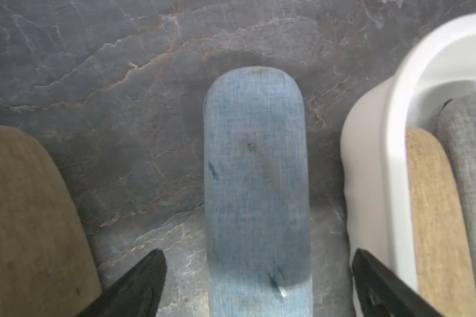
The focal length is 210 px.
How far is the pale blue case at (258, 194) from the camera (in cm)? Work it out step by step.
Real size ≈ 5.7 cm
Opposite edges: (204, 196), (308, 193)
Size in pixels = √((308 − 204)² + (196 − 193)²) = 104 px
Distance from the camera = focal length × real size / size in pixels = 210 × 5.7 / 104 = 11.5 cm
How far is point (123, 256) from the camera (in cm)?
13.2
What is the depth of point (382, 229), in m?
0.084
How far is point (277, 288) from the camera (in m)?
0.108
